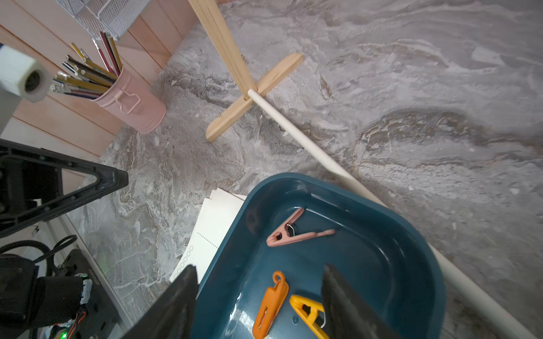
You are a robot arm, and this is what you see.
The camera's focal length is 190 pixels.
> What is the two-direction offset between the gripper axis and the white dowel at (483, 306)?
0.170 meters right, then 0.066 meters down.
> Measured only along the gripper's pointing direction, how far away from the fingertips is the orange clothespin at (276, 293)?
Approximately 0.059 meters.
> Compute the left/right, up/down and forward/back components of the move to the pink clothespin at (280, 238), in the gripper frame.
0.023 meters right, then 0.093 meters down, then 0.114 meters forward.
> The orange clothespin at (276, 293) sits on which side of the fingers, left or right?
Right.
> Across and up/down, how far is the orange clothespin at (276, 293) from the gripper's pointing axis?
0.015 meters right, then 0.109 meters down.
